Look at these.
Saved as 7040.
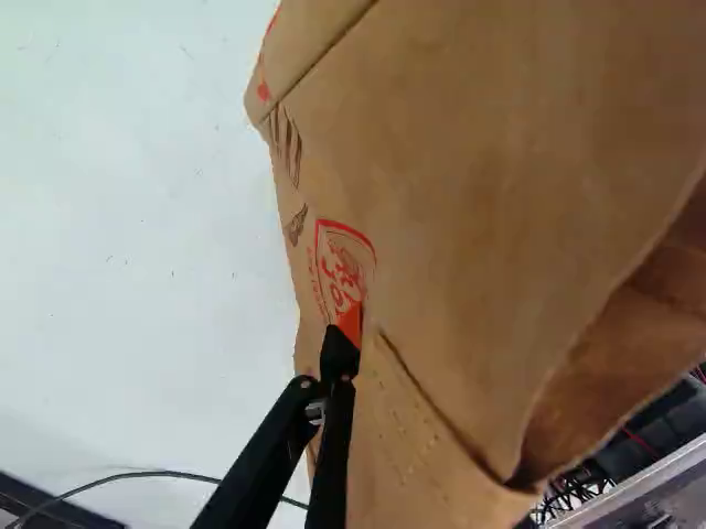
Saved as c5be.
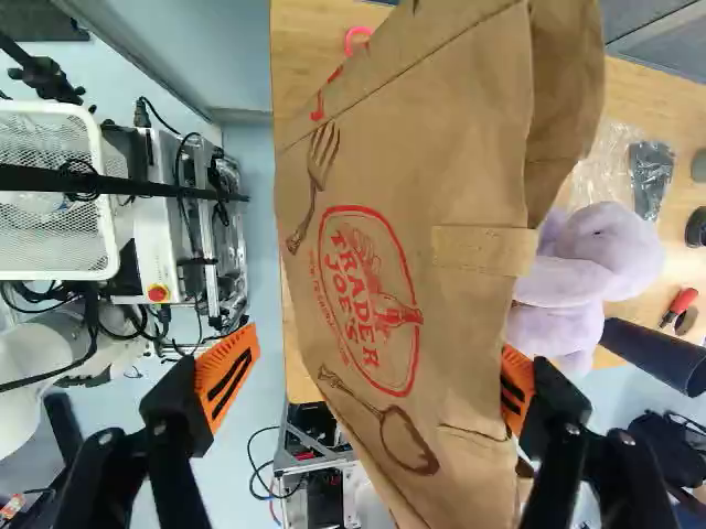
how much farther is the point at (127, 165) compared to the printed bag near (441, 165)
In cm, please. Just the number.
31.8
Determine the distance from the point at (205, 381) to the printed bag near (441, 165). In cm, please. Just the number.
15.8
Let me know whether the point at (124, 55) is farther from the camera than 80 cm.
no
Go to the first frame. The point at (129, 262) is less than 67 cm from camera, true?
yes
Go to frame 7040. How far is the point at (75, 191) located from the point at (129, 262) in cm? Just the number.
11.9
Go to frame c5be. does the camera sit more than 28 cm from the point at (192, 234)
yes
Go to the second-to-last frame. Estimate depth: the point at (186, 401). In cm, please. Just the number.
55.8
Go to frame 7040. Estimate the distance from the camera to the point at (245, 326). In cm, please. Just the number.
49.4
